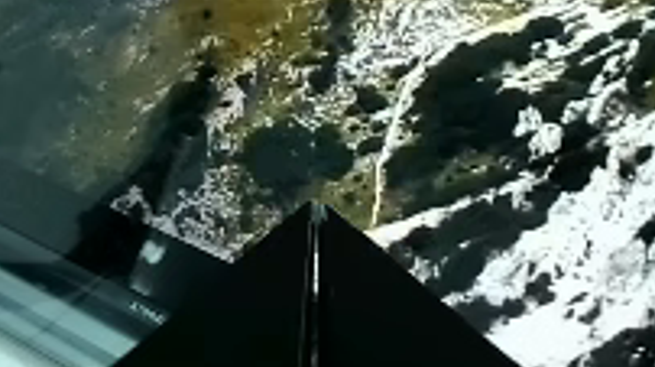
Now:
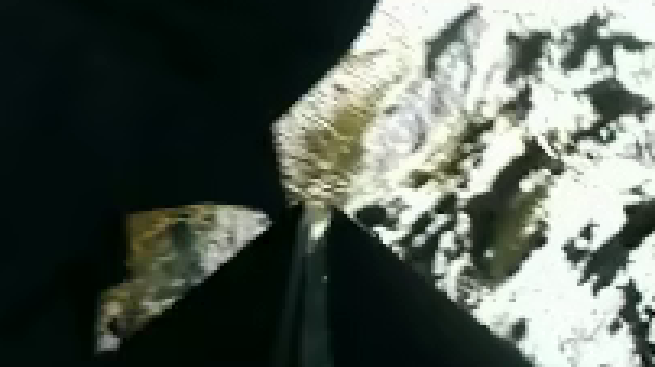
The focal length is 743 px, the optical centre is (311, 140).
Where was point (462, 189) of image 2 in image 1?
[647, 25]
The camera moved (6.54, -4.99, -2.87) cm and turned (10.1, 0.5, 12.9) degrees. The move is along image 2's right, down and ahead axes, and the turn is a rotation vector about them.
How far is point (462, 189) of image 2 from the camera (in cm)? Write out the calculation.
Same point in image 1: (647, 25)
Lens distortion: small
Without the rotation = (647, 25) rotated by (-10.1, -0.5, -12.9) degrees = (614, 87)
Shift in x = 614 - 462 = 152 px
Pixels from centre = 614 - 311 = 303 px
Depth = (focal length * move right - pixels from centre * move ahead) / shift = (743 * 6.54 - 303 * (-2.87)) / 152 = (4859.22 - (-869.61)) / 152 = 5728.83 / 152 = 37.7 cm
